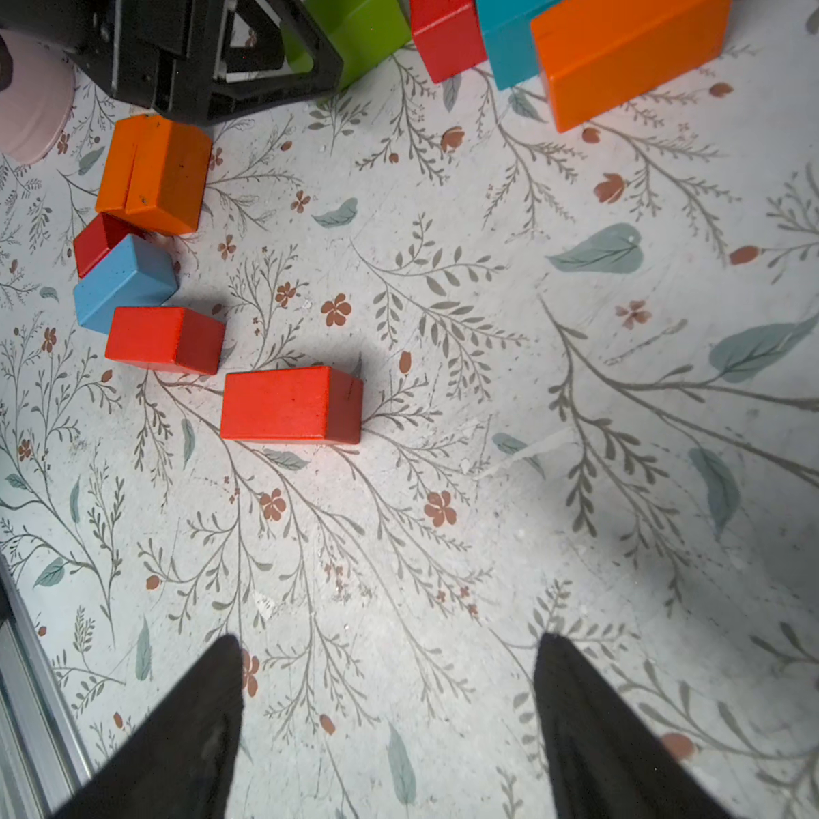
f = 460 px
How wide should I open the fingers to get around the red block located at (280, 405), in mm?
29
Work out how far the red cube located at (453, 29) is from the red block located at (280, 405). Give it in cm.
17.1
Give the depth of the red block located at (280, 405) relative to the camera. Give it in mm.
199
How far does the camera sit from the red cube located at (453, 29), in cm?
20.1
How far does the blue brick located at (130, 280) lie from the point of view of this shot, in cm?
26.6
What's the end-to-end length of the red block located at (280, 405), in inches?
2.5
